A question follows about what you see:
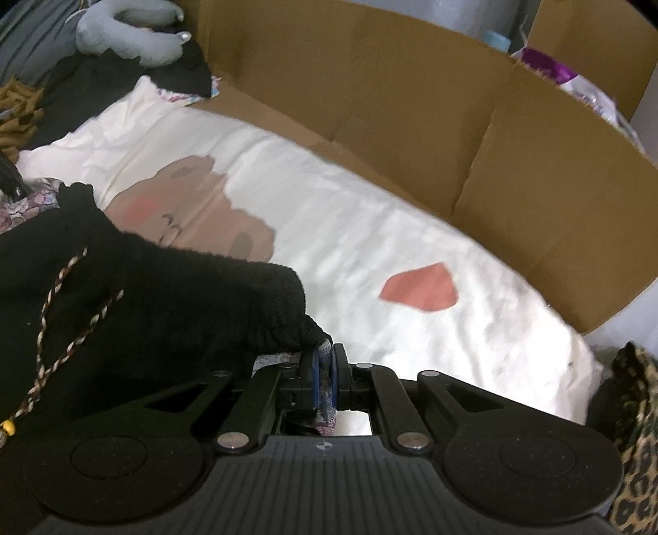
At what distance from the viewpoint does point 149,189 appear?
286 mm

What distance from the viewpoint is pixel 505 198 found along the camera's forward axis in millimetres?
278

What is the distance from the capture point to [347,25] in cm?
30.1

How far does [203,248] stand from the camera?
25.1cm

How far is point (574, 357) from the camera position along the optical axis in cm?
23.8

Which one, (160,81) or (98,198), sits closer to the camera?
(98,198)

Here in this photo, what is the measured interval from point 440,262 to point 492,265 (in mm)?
65

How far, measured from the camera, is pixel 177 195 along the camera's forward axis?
0.282m

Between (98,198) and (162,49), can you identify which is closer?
(98,198)

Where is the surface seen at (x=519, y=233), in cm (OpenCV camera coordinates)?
(21.0, -5.2, 28.5)

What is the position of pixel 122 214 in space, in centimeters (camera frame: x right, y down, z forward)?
(-20.8, -6.8, 26.0)

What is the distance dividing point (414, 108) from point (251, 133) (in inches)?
8.50

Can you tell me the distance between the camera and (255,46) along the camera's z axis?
0.432 meters

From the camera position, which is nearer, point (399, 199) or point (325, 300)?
point (325, 300)

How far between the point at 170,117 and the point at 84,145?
144 millimetres

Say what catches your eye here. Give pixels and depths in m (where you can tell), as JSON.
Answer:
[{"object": "sheet", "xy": [350, 230], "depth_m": 0.296}, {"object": "brown garment", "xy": [16, 115]}, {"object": "grey neck pillow", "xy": [123, 32]}, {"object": "braided drawstring", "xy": [50, 296]}]

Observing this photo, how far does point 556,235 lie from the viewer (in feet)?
0.815
